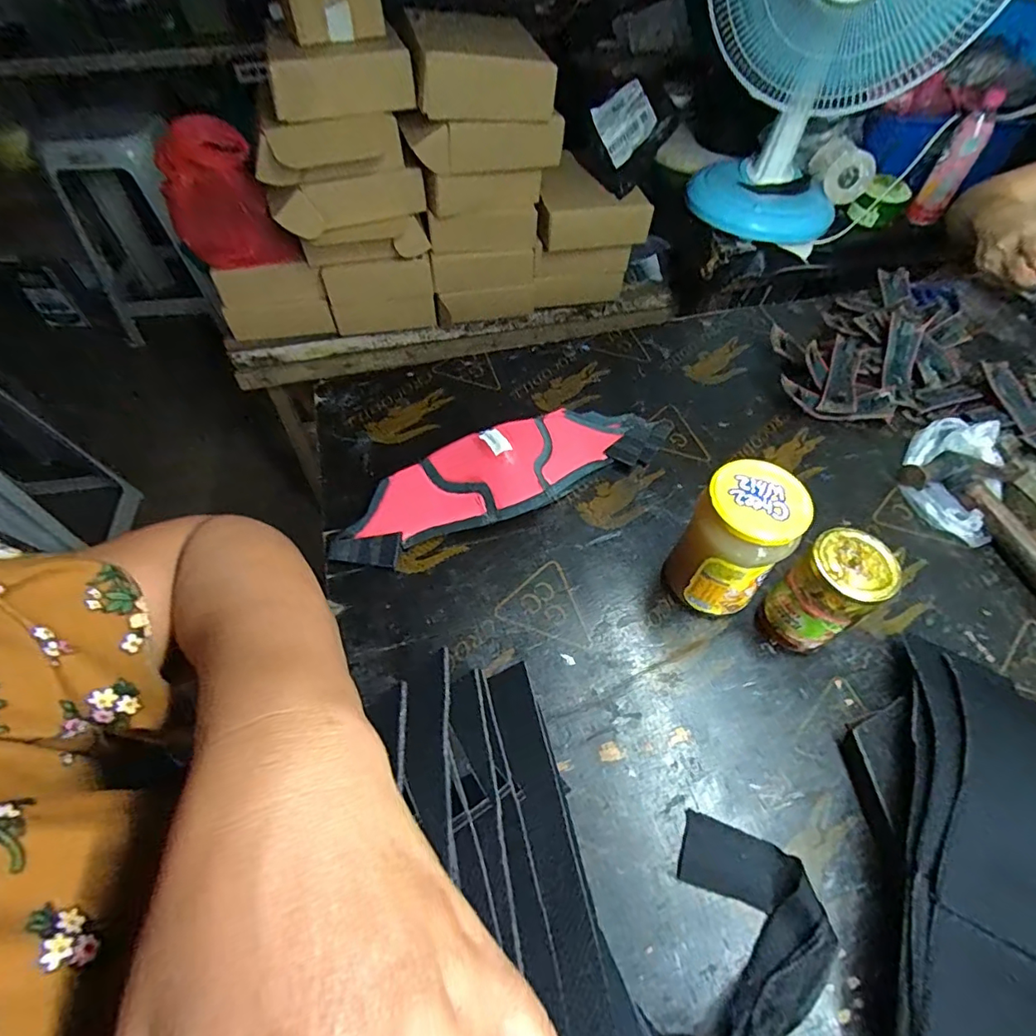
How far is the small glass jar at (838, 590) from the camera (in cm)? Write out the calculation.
Opposite edges: (767, 639), (884, 543)
Real span ~ 12.2 cm
Span in the image = sqrt((884 - 767)**2 + (639 - 543)**2) = 151 px
Focal length ~ 510 px
Distance from the camera = focal length * real span / span in the image = 510 * 12.2 / 151 = 41.2 cm
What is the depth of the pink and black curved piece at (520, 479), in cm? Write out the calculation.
Opposite edges: (330, 559), (665, 422)
Real span ~ 36.8 cm
Span in the image = sqrt((665 - 330)**2 + (559 - 422)**2) = 362 px
Distance from the camera = focal length * real span / span in the image = 510 * 36.8 / 362 = 51.8 cm
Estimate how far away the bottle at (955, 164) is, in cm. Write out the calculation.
Opposite edges: (1001, 88), (916, 225)
Real span ~ 30.2 cm
Span in the image = sqrt((1001 - 916)**2 + (225 - 88)**2) = 161 px
Distance from the camera = focal length * real span / span in the image = 510 * 30.2 / 161 = 95.7 cm
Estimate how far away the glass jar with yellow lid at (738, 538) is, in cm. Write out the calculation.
Opposite edges: (781, 467), (689, 609)
Real span ~ 14.1 cm
Span in the image = sqrt((781 - 689)**2 + (609 - 467)**2) = 169 px
Distance from the camera = focal length * real span / span in the image = 510 * 14.1 / 169 = 42.6 cm
